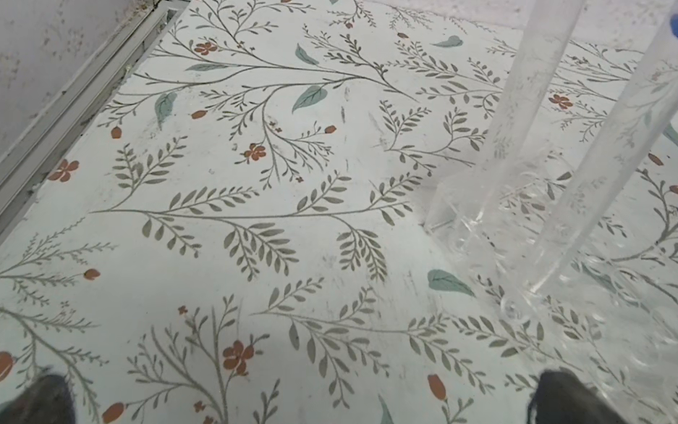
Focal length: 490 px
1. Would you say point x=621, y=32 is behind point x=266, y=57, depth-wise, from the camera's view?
Yep
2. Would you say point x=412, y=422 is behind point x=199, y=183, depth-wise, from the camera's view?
Nope
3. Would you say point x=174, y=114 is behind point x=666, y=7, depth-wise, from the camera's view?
Nope
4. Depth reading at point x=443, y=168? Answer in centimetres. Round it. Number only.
30
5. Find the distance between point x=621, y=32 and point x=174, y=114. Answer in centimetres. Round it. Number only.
39
